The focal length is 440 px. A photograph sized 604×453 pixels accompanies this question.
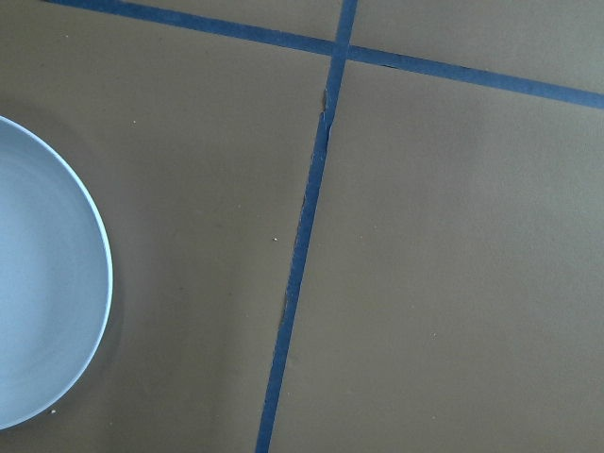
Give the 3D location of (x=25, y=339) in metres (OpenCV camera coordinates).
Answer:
(-0.202, 0.083, 0.316)

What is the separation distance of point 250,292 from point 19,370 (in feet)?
0.579

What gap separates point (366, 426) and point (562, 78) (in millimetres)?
291

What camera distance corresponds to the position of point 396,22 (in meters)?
0.307

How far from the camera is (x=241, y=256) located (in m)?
0.320

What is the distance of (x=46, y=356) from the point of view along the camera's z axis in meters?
0.314

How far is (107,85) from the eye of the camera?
311mm

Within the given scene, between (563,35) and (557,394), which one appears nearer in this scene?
(563,35)

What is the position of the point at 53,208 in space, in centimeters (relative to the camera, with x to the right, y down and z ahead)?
(-17.7, -1.2, 30.9)

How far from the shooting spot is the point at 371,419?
329 millimetres

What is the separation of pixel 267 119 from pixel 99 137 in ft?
0.399

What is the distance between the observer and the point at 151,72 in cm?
31.0

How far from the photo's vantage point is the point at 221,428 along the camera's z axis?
1.082 ft

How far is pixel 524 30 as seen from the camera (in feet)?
1.006

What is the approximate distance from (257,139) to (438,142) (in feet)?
0.426

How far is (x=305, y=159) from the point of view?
314 millimetres

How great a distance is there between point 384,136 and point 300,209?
8.0cm

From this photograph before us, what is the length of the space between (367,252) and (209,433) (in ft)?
0.596

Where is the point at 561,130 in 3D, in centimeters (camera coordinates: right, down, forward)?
(18.5, -6.8, 31.2)
